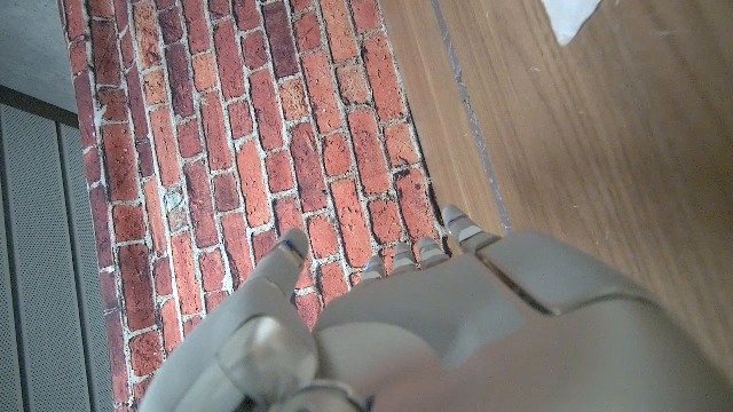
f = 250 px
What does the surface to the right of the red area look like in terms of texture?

It has a brown wood-grain look.

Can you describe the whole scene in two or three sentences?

A pale grey robotic hand reaches in from the bottom of the view, over a surface with a red brick design. To the right is a brown wood-grain surface with a small piece of something white at its top edge. On the left is a grey area that includes panels covered in tiny dots.

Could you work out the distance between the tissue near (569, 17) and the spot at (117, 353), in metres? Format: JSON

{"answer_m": 0.886}

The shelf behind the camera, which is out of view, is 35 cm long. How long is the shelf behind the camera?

35 cm

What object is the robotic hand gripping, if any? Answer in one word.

Nothing

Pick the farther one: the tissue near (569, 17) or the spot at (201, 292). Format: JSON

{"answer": "spot at (201, 292)"}

